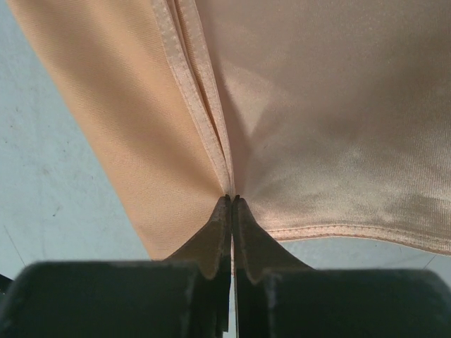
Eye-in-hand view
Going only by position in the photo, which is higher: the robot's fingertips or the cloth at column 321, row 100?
The cloth at column 321, row 100
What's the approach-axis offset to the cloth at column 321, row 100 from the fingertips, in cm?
1.6 centimetres
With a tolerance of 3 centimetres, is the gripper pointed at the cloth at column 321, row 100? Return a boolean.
False
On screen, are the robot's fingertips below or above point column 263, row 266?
Above
